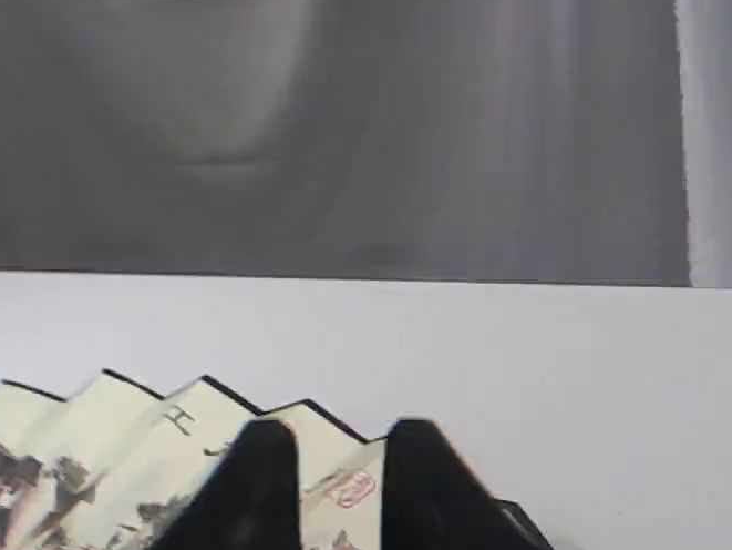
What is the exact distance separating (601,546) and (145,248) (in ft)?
4.884

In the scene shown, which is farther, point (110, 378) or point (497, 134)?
point (497, 134)

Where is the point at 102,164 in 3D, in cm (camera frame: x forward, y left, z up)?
(168.1, 44.3, 18.5)

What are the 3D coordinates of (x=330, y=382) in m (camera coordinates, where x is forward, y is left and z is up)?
(0.437, 0.015, -0.046)

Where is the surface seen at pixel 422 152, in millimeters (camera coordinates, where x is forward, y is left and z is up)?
(1301, -73, 158)

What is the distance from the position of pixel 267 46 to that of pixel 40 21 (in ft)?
1.504

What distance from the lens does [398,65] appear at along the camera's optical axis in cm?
125.7

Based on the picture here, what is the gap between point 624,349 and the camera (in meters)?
0.408

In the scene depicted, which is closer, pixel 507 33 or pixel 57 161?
pixel 507 33

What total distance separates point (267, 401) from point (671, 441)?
169 millimetres

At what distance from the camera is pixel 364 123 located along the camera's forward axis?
4.373 feet

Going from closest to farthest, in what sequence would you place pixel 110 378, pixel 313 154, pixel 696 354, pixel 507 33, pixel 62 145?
1. pixel 696 354
2. pixel 110 378
3. pixel 507 33
4. pixel 313 154
5. pixel 62 145

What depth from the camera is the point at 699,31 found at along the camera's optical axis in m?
1.050

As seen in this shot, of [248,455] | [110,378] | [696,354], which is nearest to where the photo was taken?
[248,455]

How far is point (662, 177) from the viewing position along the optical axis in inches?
44.75

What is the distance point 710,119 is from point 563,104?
16.3 centimetres

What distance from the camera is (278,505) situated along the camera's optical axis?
0.094 meters

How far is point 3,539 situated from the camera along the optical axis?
0.395 metres

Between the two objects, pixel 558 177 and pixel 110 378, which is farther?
pixel 558 177

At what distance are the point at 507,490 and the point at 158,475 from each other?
14.3 cm

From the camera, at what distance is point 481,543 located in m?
0.086

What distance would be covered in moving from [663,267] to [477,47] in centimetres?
33.8

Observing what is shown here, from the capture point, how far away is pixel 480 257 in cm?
133.4
